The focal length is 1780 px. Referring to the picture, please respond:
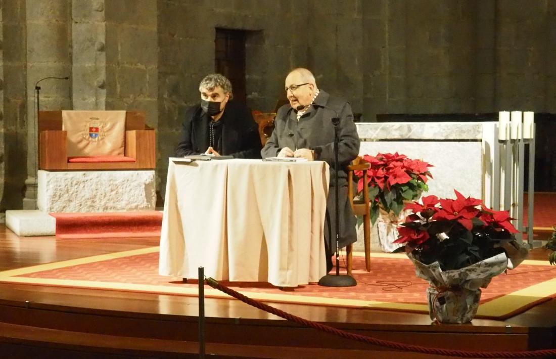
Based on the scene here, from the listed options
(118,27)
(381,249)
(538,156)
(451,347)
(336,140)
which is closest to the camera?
(451,347)

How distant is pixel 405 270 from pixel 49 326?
9.59 ft

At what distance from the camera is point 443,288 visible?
7811mm

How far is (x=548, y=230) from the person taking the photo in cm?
1504

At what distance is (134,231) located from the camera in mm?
15252

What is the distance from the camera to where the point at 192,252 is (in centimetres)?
1009

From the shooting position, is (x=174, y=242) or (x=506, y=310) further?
(x=174, y=242)

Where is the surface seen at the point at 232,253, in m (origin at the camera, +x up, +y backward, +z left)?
(-0.40, -9.78, 0.25)

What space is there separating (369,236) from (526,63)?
13.1 m

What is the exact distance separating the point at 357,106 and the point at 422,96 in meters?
1.58

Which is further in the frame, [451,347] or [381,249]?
[381,249]

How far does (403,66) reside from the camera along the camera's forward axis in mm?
23130

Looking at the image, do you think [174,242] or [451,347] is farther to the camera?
[174,242]

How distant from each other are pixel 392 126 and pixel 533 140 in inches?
44.5

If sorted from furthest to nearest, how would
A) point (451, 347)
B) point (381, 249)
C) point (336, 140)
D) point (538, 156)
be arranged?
point (538, 156)
point (381, 249)
point (336, 140)
point (451, 347)

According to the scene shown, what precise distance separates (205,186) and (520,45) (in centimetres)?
1442

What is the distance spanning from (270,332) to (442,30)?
52.0 feet

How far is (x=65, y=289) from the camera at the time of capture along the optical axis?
32.2 ft

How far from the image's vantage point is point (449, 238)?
778 cm

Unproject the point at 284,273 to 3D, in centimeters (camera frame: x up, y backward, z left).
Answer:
(-51, -966, -4)

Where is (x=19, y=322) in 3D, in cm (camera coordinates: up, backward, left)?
(-74, -916, 133)

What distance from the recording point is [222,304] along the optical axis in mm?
8974

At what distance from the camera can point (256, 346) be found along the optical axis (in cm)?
815
